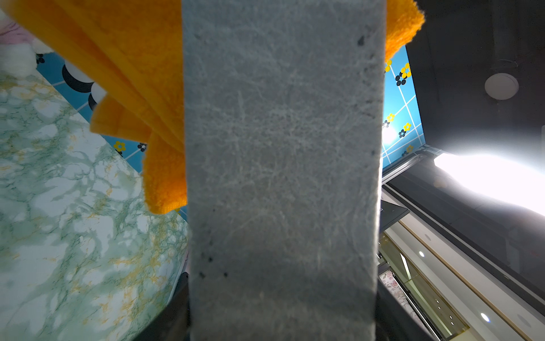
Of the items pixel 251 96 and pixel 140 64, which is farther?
pixel 140 64

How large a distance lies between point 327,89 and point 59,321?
49.7 centimetres

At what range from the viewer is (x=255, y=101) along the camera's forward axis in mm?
60

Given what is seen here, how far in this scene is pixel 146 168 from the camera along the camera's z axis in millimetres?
96

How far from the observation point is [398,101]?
680 millimetres

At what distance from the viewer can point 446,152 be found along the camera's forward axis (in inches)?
26.21

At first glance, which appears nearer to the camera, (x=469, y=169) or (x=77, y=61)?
(x=77, y=61)

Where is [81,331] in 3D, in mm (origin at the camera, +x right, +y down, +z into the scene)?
(-325, 259, 311)

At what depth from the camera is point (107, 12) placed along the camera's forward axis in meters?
0.074

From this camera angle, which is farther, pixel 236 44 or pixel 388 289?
pixel 388 289

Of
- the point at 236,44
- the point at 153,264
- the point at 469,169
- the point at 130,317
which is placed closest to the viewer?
the point at 236,44

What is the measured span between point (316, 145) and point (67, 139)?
644mm

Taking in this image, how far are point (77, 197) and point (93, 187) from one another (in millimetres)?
42

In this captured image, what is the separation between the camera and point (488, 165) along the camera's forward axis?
0.559 meters

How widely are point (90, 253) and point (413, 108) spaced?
0.985 m

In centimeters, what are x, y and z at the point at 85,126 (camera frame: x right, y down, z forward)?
(-52.1, -8.5, 50.5)

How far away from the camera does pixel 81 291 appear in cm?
33.5

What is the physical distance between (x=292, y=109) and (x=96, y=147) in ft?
2.190

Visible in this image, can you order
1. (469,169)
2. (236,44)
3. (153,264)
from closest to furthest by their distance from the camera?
(236,44)
(153,264)
(469,169)

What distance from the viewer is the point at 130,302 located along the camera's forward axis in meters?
0.395

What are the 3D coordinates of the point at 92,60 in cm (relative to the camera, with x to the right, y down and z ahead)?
(-7.7, -3.8, 7.7)

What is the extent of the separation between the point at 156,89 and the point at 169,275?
58.3 cm

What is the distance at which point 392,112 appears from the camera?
692mm
